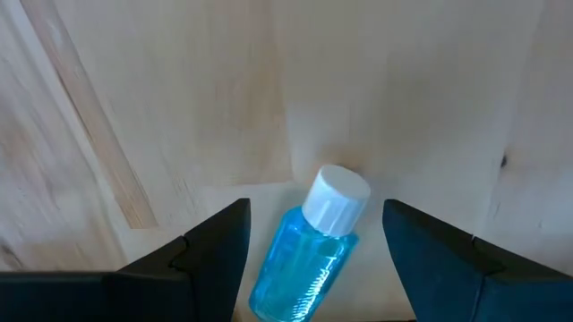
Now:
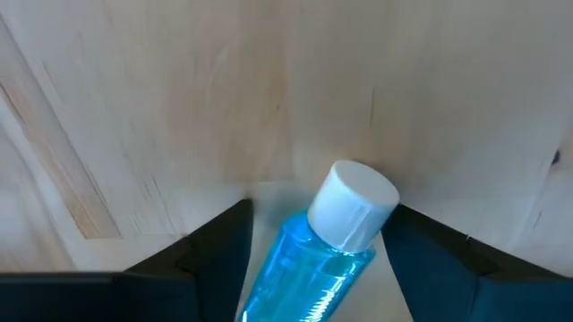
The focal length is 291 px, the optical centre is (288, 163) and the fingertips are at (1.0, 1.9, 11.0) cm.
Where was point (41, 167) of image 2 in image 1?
[101, 172]
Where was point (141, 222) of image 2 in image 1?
[174, 214]
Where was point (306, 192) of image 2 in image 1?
[302, 188]
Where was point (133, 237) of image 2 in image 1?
[168, 227]
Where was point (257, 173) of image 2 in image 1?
[263, 174]
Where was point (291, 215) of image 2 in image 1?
[290, 207]
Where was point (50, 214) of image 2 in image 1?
[106, 209]
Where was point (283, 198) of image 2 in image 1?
[284, 193]
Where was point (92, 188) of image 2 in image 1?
[137, 187]
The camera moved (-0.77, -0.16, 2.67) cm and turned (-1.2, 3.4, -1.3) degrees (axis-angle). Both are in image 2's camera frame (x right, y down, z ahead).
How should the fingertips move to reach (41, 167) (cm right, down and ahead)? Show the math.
Same point in image 1: (101, 172)
Lens distortion: small
Without the rotation = (101, 172) rotated by (1.2, -3.4, 1.3) degrees = (76, 162)
Shift in x = 76 - 41 = 35 px
Pixels from centre = 76 - 288 = -212 px
Depth = (focal length * move right - pixels from centre * move ahead) / shift = (291 * (-0.77) - (-212) * 2.67) / 35 = (-224.07 - (-566.04)) / 35 = 341.97 / 35 = 9.8 cm
Right of the camera = (x - centre x) * depth / focal length = (41 - 288) * 9.8 / 291 = -8.3 cm
Down from the camera = (y - centre y) * depth / focal length = (167 - 163) * 9.8 / 291 = 0.1 cm
From the fingertips = (right, down, depth) - fingertips = (-8.3, 0.1, 9.8) - (1.0, 1.9, 11.0) = (-9.3, -1.8, -1.2) cm
Would the fingertips close on that exact spot? no
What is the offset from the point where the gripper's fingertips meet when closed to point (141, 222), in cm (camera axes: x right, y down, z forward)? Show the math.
Same point in image 1: (174, 214)
Lens distortion: small
Without the rotation = (174, 214) rotated by (1.2, -3.4, 1.3) degrees = (153, 206)
Shift in y = 206 - 222 = -16 px
Pixels from centre = 206 - 163 = 43 px
Depth = (focal length * move down - pixels from centre * move ahead) / shift = (291 * (-0.16) - 43 * 2.67) / (-16) = (-46.56 - 114.81) / (-16) = -161.37 / (-16) = 10.1 cm
Right of the camera = (x - centre x) * depth / focal length = (141 - 288) * 10.1 / 291 = -5.1 cm
Down from the camera = (y - centre y) * depth / focal length = (222 - 163) * 10.1 / 291 = 2.0 cm
From the fingertips = (right, down, depth) - fingertips = (-5.1, 2.0, 10.1) - (1.0, 1.9, 11.0) = (-6.1, 0.1, -0.9) cm
Would the fingertips close on that exact spot? no
